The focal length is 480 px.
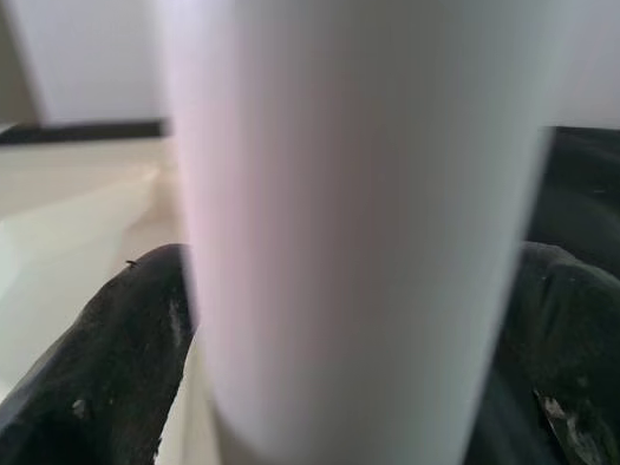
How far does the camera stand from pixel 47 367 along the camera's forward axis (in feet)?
0.198

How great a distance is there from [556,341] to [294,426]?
0.042m

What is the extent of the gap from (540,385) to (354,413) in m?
0.034

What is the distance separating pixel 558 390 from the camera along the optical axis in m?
0.072

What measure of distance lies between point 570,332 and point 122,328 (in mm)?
66

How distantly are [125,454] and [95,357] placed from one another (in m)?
0.014

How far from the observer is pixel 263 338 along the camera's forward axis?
6.1 centimetres

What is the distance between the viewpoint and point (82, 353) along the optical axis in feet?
0.200

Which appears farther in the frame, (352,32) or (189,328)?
(189,328)

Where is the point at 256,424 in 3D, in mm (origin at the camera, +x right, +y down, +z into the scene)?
(-7, 26, 65)

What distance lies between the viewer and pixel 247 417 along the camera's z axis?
0.066 m

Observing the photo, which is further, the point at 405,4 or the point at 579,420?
the point at 579,420

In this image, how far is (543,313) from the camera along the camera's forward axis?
7.6 cm

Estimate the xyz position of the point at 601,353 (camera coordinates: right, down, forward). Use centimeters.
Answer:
(4.1, 1.7, 6.7)

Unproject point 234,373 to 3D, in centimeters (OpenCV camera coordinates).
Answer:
(-1.1, 2.0, 6.7)

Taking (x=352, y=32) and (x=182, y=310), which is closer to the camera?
(x=352, y=32)

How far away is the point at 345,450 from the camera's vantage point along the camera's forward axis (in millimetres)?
63

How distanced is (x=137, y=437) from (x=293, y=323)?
2.8 centimetres

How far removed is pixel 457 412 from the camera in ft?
0.244

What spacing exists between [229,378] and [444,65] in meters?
0.050

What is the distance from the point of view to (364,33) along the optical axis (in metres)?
0.047
